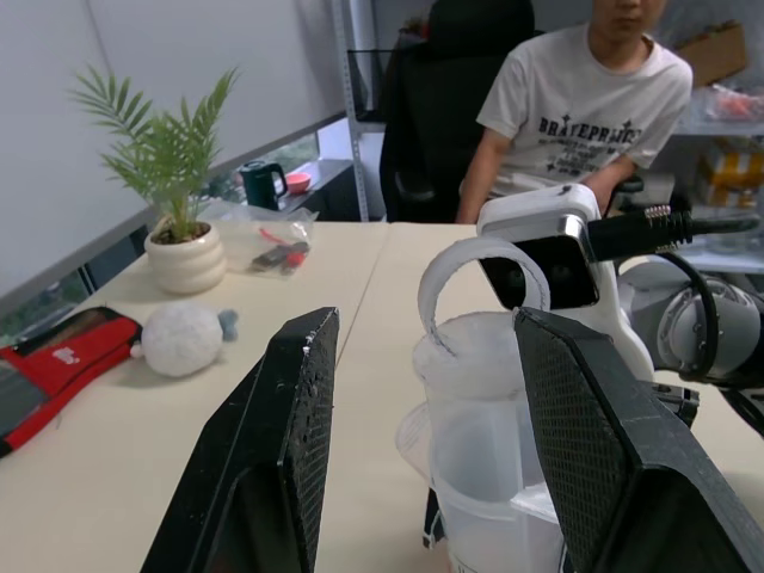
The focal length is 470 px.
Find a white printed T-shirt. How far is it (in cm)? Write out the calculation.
Position in the image: (585, 109)
Edges: (480, 122), (691, 81)
Apparent size = sqrt((691 - 480)^2 + (122 - 81)^2) = 215 px
True size: about 47.2 cm
Distance = focal length * true size / apparent size = 470 * 47.2 / 215 = 103.2 cm
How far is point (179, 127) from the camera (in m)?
0.556
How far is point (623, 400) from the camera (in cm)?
6.5
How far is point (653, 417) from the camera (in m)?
0.063
